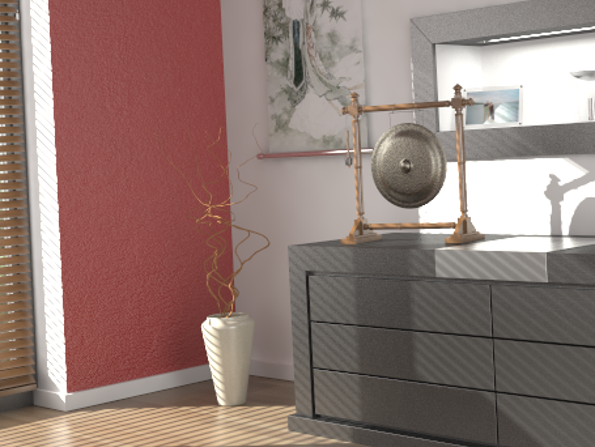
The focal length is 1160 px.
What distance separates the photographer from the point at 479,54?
4.20 meters

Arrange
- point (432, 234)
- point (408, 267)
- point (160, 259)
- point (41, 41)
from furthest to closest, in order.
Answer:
1. point (160, 259)
2. point (41, 41)
3. point (432, 234)
4. point (408, 267)

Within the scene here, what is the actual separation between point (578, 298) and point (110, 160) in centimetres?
220

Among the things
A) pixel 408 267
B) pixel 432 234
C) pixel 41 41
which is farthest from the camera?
pixel 41 41

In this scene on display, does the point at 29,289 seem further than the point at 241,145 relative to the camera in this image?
No

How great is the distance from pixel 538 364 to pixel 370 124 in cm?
146

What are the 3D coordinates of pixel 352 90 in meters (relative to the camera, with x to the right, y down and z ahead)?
(0.21, -0.50, 4.35)

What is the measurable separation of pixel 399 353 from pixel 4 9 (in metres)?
2.09

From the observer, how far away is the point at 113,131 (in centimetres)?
459

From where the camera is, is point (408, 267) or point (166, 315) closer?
point (408, 267)

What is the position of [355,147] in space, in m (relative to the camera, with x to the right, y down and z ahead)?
(0.19, -0.25, 3.82)

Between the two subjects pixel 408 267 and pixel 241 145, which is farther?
pixel 241 145

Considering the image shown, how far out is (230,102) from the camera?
492cm

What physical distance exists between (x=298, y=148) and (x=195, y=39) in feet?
2.22

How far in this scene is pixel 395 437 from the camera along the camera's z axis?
352cm

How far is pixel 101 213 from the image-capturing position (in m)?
4.56

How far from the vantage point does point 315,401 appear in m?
3.81

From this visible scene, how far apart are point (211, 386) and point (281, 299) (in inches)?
17.2

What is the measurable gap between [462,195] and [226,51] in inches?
65.3

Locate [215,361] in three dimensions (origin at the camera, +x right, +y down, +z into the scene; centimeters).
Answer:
(-29, 50, 431)

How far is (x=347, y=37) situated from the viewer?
14.3 ft

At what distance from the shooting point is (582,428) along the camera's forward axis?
9.92 ft

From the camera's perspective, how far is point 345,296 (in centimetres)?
366
